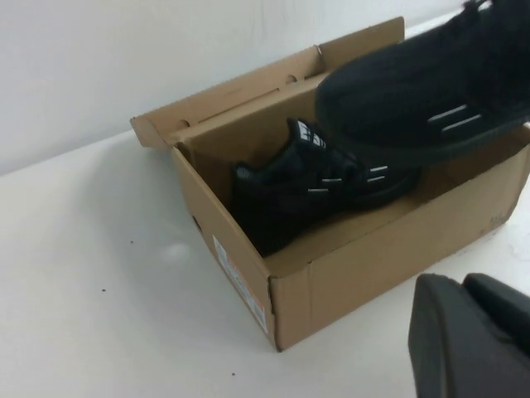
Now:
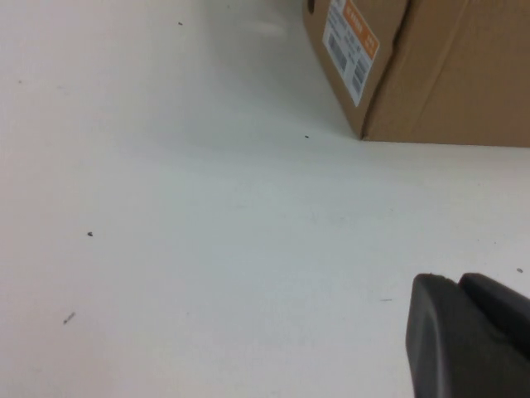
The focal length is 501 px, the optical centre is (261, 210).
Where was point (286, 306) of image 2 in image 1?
out of view
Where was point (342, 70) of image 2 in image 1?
[245, 298]
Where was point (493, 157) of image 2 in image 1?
[373, 316]
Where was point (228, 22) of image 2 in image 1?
[146, 264]
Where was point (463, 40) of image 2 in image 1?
[315, 291]
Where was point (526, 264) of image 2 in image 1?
out of view
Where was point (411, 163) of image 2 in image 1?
[320, 357]
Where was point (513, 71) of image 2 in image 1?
[358, 278]
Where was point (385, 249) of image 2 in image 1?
out of view
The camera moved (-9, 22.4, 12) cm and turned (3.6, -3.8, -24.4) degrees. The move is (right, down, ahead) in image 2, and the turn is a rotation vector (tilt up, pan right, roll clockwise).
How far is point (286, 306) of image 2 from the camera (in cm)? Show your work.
Match in image 1: out of view, so can't triangulate
Depth ~ 25.0 cm
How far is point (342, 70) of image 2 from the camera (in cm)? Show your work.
Match in image 1: (245, 298)
Lens distortion: small
Without the rotation = (245, 298) rotated by (-3.6, 3.8, 24.4) degrees = (235, 322)
Disparity in y = 322 - 70 = 252 px
Pixels from centre = 322 - 210 = 112 px
Depth = (focal length * move down - pixels from centre * move ahead) / disparity = (501 * 22.4 - 112 * 12) / 252 = (11222.4 - 1344) / 252 = 9878.4 / 252 = 39.2 cm
